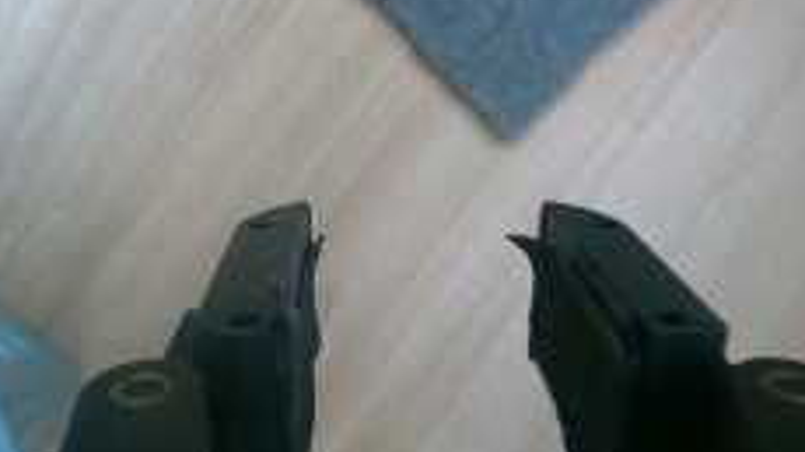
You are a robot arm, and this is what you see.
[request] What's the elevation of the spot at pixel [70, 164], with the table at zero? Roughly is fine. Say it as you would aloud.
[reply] zero inches
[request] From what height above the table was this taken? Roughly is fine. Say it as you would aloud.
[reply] eight inches
